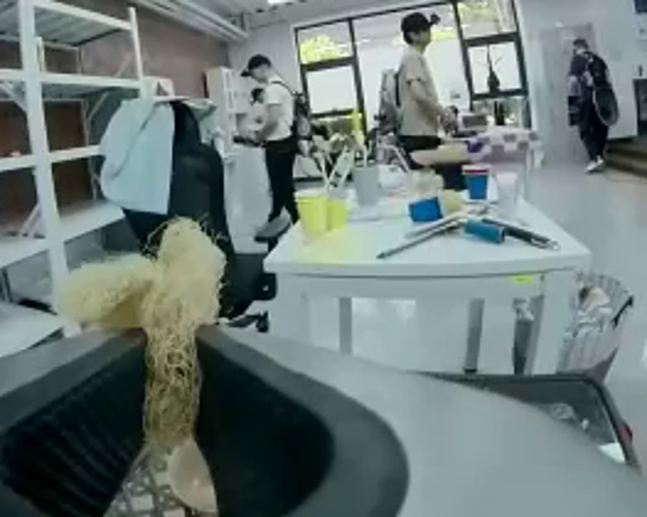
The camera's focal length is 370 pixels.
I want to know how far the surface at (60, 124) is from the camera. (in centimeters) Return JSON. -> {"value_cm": 204.6}
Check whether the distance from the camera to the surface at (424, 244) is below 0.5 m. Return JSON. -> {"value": false}
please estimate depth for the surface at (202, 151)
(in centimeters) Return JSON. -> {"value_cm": 104.6}
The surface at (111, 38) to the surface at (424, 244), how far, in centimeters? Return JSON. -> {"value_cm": 316.7}
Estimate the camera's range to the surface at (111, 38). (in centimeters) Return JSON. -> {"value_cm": 245.5}
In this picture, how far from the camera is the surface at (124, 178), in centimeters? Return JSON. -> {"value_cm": 99.9}
